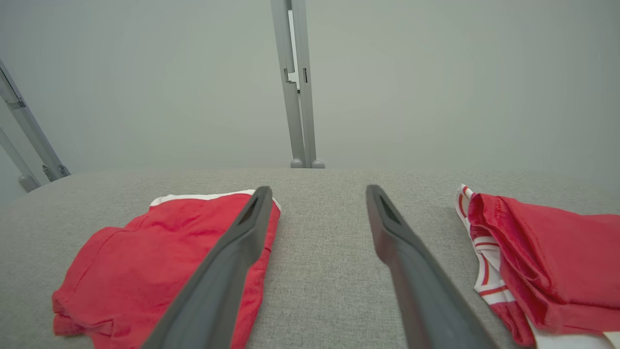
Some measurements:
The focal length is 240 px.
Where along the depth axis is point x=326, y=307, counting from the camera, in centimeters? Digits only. 19.7
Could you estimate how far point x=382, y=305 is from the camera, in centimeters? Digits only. 19.4
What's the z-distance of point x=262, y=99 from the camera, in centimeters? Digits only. 68.0
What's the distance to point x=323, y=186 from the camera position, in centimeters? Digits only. 36.4
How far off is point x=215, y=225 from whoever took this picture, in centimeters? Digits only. 25.1
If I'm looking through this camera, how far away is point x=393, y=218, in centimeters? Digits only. 8.7
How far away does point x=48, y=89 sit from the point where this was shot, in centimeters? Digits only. 78.2
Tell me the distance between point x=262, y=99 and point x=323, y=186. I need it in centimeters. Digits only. 42.2
